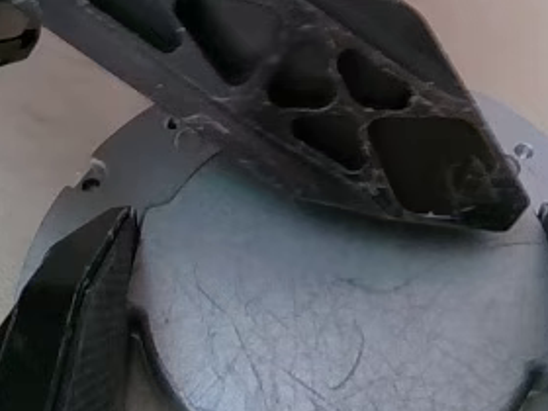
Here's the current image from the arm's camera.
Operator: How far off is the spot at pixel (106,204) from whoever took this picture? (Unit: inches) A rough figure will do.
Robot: 4 in.
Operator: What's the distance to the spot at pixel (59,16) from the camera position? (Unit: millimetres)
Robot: 93 mm.
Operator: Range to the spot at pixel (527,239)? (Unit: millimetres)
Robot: 106 mm.
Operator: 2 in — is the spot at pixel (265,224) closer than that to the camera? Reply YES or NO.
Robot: NO.
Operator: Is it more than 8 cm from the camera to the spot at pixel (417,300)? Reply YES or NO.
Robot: YES.
